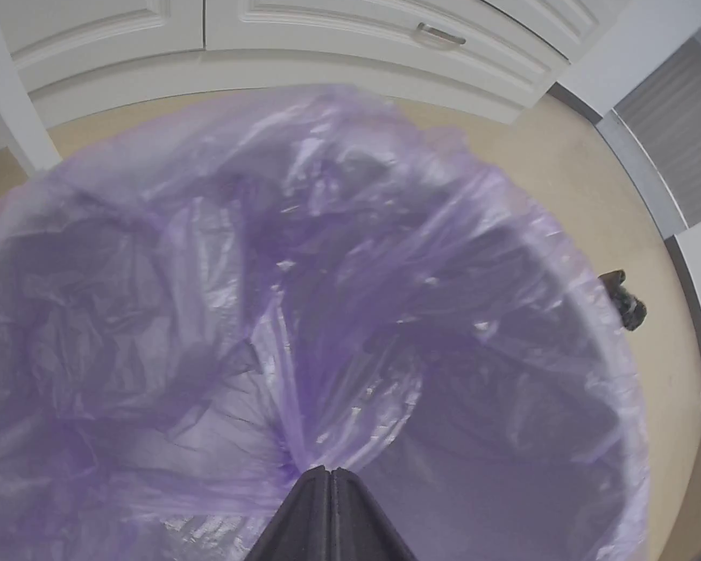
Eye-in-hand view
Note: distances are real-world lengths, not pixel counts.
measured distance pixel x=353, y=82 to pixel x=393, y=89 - 9 cm
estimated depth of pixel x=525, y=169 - 65 cm
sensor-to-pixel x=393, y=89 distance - 55 cm
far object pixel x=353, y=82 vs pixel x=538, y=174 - pixel x=538, y=174
